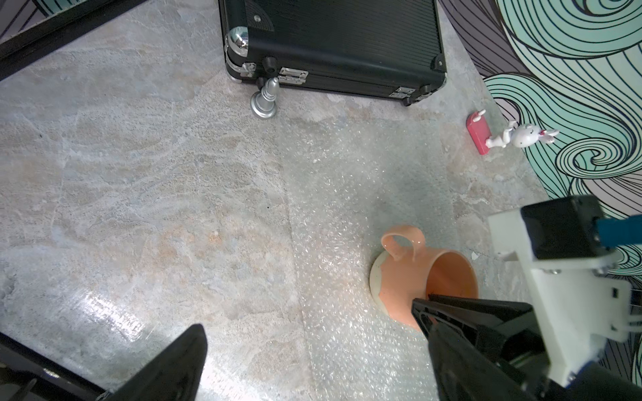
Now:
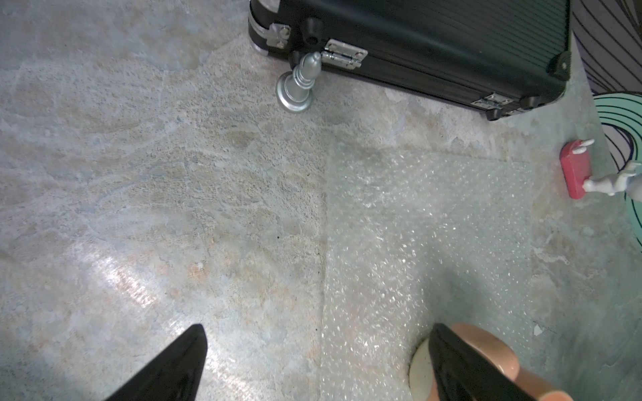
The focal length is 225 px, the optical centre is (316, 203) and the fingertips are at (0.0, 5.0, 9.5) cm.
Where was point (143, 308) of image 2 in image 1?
[181, 267]
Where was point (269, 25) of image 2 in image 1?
[241, 64]
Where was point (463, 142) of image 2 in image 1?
[391, 124]
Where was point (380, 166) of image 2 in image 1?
[331, 148]
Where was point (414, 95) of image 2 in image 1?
[349, 95]
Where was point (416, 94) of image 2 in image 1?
[350, 95]
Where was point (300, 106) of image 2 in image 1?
[269, 113]
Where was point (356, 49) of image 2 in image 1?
[300, 71]
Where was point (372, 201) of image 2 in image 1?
[330, 173]
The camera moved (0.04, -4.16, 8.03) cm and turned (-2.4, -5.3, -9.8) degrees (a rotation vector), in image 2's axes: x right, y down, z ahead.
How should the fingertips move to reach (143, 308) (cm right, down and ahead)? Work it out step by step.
Match in image 1: (181, 267)
Lens distortion: small
Corrected for the turn = (181, 267) rotated by (2.4, 5.3, 9.8) degrees = (201, 233)
Shift in y = 233 − 308 = -75 px
Pixels from centre = 233 − 203 = 30 px
Depth = (focal length × move down − pixels from centre × move ahead) / shift = (225 × (-4.16) − 30 × 8.03) / (-75) = (-936 − 240.9) / (-75) = -1176.9 / (-75) = 15.7 cm
Right of the camera ≈ -12.1 cm
Down from the camera ≈ 6.9 cm
Offset = (right, down, depth) − fingertips = (-12.1, 6.9, 15.7) − (0.0, 5.0, 9.5) = (-12.1, 1.9, 6.2) cm
Between the fingers? no
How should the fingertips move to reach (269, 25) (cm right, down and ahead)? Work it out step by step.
Match in image 1: (241, 64)
Lens distortion: small, but non-square pixels can throw off triangulation
Depth by eye ≈ 14.6 cm
Right of the camera ≈ -3.1 cm
Down from the camera ≈ -10.8 cm
Offset = (right, down, depth) − fingertips = (-3.1, -10.8, 14.6) − (0.0, 5.0, 9.5) = (-3.1, -15.8, 5.1) cm
Between the fingers? no
